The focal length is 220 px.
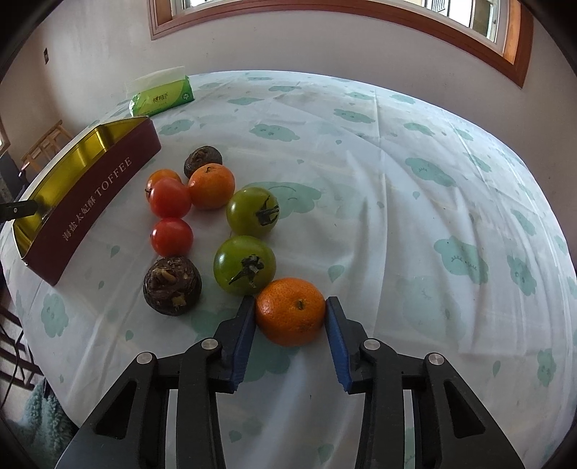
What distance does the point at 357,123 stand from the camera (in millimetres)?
280

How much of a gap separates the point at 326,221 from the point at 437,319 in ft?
0.372

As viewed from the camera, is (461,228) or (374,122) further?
(374,122)

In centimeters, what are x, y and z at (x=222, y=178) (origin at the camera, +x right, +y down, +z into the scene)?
(-5.2, -5.1, 16.3)

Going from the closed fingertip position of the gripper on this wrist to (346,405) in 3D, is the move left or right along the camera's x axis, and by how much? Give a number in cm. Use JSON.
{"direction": "right", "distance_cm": 3.2}

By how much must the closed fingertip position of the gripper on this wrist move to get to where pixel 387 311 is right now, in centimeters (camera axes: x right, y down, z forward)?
(6.3, 0.7, 0.2)

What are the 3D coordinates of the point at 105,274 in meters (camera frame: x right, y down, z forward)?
(-0.159, 0.026, 0.143)

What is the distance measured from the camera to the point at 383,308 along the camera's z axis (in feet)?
0.434

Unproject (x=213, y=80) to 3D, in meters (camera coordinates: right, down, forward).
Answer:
(-0.200, -0.430, 0.445)

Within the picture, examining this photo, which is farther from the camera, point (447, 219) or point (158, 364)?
point (447, 219)

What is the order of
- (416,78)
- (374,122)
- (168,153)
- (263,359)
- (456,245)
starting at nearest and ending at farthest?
(263,359) < (456,245) < (168,153) < (374,122) < (416,78)

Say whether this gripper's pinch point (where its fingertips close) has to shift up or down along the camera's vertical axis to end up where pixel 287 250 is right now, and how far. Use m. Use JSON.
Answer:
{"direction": "up", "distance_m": 0.032}

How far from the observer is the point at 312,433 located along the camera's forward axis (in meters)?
0.090

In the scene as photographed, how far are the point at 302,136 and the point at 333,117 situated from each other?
85 mm

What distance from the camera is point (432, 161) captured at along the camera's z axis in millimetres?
234

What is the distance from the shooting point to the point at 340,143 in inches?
9.51

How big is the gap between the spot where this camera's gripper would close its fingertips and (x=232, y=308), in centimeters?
3.8

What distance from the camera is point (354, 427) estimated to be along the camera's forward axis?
0.297 feet

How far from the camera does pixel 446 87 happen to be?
0.464m

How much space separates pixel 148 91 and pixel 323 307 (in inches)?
19.01

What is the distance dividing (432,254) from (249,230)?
14.4 cm

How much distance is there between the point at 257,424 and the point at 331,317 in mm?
77

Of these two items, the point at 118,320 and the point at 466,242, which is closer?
the point at 118,320

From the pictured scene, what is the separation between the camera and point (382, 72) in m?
0.527

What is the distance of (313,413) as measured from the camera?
0.320 feet

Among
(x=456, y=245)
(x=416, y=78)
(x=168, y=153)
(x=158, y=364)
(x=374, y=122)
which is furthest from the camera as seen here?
(x=416, y=78)

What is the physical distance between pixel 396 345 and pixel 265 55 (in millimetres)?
909
